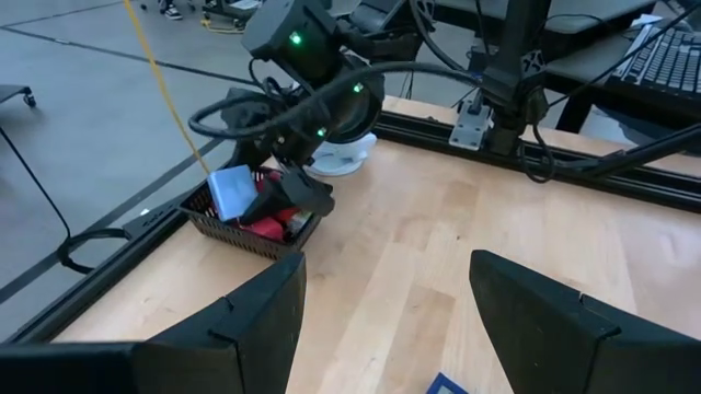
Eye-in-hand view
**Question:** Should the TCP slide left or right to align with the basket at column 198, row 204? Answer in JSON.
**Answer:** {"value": "left"}

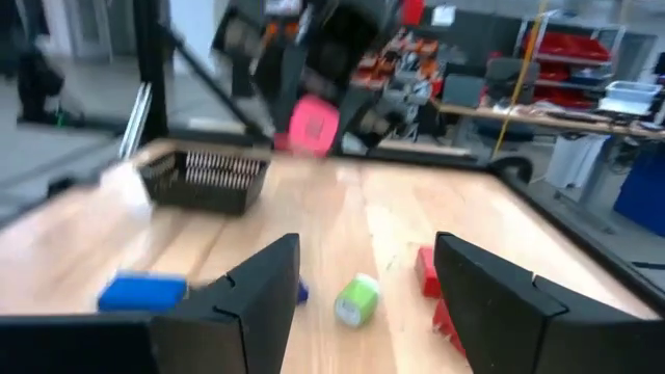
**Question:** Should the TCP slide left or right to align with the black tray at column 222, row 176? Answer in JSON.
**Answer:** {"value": "left"}

